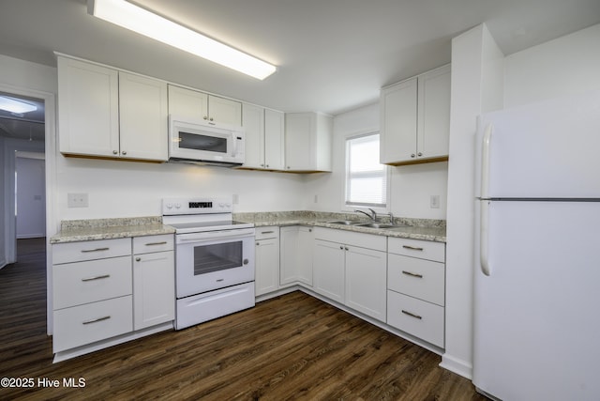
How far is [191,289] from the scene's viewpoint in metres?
2.39

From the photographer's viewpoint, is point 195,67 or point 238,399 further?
point 195,67

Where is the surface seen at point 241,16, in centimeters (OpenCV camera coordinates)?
(-37, -117, 164)

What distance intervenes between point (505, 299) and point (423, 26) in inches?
70.1

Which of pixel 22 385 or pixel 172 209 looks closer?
pixel 22 385

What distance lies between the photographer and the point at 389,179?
294 centimetres

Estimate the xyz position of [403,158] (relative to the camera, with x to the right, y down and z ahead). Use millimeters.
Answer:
(996, -405, 2475)

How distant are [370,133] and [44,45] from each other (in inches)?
122

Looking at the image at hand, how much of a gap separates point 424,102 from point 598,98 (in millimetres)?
1216

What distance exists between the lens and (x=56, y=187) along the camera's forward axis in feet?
7.39

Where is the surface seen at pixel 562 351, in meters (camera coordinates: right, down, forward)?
(1.32, 0.76, 1.29)

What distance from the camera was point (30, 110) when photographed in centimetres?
335

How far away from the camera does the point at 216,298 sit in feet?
8.33

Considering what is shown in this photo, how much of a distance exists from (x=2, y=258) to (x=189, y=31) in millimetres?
5156

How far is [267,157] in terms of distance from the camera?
332 centimetres

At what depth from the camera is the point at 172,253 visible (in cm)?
231

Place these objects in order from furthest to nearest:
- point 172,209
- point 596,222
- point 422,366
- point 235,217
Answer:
1. point 235,217
2. point 172,209
3. point 422,366
4. point 596,222

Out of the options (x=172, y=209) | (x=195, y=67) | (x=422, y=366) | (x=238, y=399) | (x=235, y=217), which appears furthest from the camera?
(x=235, y=217)

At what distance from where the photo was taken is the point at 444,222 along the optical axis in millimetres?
2457

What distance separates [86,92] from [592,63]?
12.3 feet

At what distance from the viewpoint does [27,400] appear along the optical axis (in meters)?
1.51

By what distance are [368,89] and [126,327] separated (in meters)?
3.14
